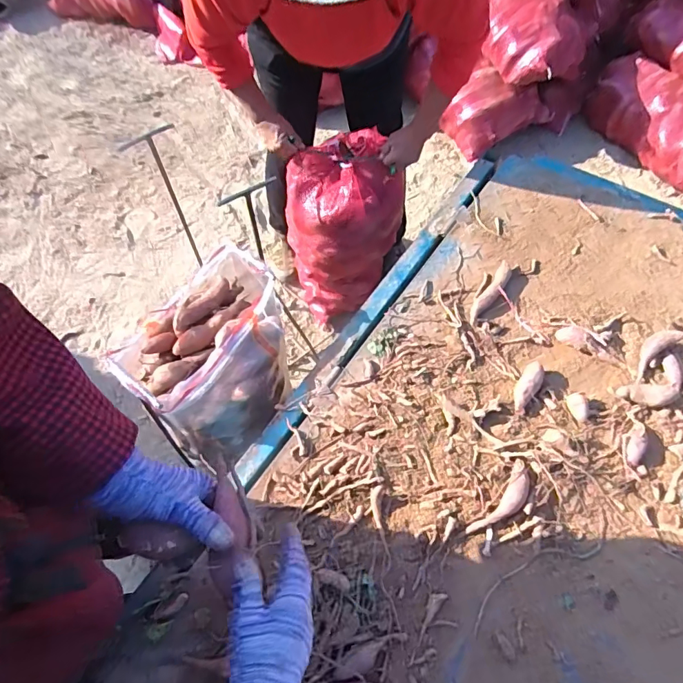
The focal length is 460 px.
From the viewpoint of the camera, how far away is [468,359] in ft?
2.703

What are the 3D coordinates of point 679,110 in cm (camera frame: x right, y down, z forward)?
(142.5, -97.4, 191.9)

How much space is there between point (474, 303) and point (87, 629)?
77.4 centimetres

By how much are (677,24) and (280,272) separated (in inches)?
76.19

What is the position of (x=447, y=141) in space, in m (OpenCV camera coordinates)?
(0.477, -0.903, 2.053)

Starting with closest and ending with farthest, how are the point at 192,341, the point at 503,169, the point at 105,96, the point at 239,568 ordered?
the point at 239,568 → the point at 192,341 → the point at 503,169 → the point at 105,96

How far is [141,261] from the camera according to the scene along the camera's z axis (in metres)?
1.800

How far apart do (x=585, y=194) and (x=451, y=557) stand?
84.6 centimetres

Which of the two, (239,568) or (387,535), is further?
(387,535)

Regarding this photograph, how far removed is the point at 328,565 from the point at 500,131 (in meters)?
1.989

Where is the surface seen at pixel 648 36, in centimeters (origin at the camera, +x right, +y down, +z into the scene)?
(131.8, -130.7, 195.6)

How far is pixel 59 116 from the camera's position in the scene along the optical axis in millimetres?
2291

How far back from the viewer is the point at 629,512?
2.313 feet

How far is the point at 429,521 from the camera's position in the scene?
68.3 centimetres

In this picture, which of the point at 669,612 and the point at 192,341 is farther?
the point at 192,341

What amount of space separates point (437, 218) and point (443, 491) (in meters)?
0.602

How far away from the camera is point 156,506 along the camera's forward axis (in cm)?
41.0

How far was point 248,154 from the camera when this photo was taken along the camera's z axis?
6.684 feet

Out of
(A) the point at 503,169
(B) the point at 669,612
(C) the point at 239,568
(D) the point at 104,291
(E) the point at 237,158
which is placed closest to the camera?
(C) the point at 239,568

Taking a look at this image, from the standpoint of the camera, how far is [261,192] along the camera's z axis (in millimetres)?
1956

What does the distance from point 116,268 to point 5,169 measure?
0.913m

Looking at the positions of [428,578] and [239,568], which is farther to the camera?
[428,578]

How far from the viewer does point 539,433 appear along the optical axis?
0.763 m
